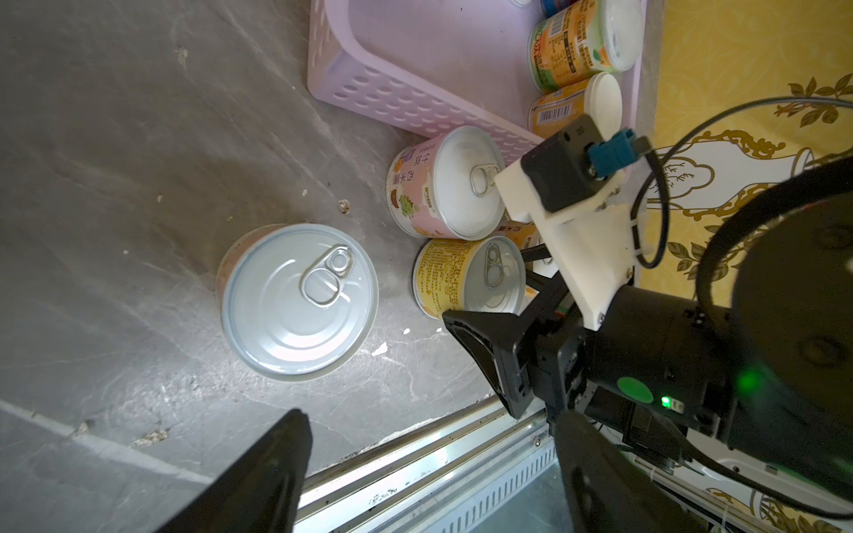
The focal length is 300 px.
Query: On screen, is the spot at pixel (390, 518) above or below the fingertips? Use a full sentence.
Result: In the photo, the spot at pixel (390, 518) is below the fingertips.
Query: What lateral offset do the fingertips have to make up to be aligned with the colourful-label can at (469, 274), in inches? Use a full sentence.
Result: Centering the tool tip on the colourful-label can at (469, 274) calls for a sideways translation of 1.2 in right.
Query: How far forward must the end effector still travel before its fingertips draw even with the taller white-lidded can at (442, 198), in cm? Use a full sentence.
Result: The forward offset of the taller white-lidded can at (442, 198) from the gripper's fingertips along the tool axis is 13.4 cm.
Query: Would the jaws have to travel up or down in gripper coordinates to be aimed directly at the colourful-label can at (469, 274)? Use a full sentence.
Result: For pointing at the colourful-label can at (469, 274), the required vertical shift in the end effector's frame is down.
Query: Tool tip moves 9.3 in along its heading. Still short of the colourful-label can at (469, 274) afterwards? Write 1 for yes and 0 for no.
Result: 0
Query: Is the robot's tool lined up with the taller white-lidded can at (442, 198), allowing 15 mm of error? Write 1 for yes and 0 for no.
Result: 0
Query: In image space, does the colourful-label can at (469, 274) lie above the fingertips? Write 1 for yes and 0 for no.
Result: 1.
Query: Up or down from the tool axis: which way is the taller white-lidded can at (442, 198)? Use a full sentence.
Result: To aim directly at the taller white-lidded can at (442, 198), the end effector must shift, in its own frame, up.
